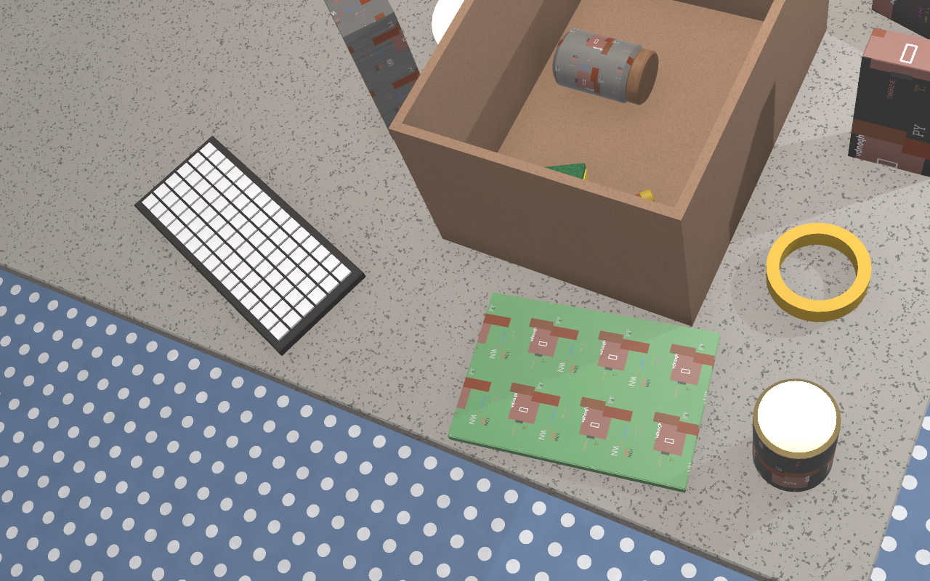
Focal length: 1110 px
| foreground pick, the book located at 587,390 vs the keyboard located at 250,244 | the book |
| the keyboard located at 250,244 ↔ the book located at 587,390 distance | 0.44 metres |
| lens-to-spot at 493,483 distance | 1.96 metres |
